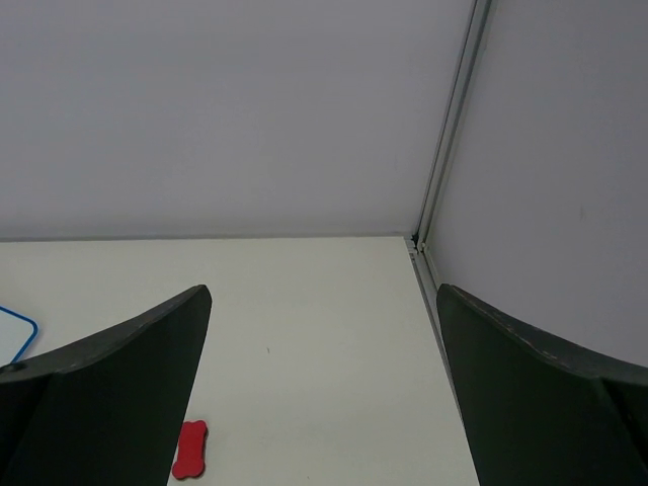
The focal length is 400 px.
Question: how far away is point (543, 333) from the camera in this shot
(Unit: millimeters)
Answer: About 96 mm.

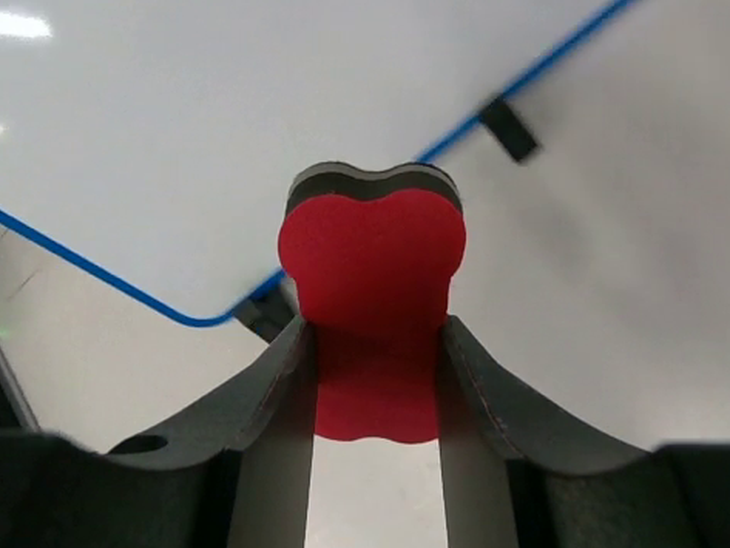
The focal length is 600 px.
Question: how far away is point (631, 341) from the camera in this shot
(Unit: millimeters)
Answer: About 256 mm.

